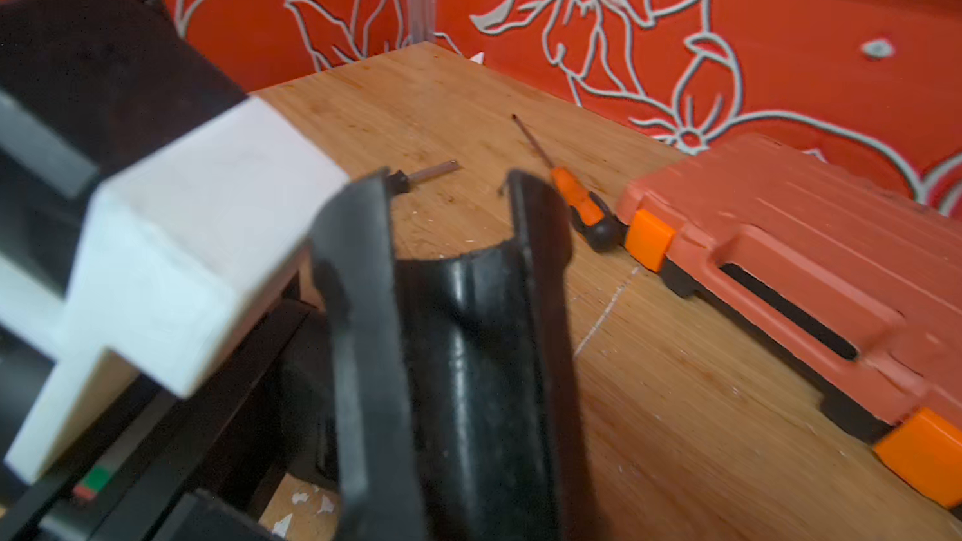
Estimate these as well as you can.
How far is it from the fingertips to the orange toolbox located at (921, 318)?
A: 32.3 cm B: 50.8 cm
A

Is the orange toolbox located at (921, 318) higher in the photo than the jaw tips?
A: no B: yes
B

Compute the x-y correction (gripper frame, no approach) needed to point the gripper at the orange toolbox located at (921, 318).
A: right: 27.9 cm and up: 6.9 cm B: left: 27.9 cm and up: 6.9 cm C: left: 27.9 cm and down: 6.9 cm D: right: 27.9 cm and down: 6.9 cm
D

